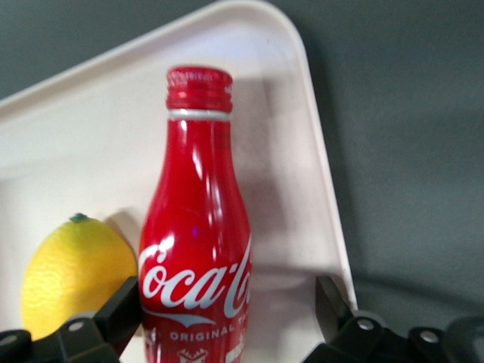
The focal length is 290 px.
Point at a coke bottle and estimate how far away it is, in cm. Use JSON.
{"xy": [198, 250], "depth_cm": 11.7}
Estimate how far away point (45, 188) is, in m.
0.212
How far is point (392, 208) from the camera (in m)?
0.140
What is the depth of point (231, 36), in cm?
15.5
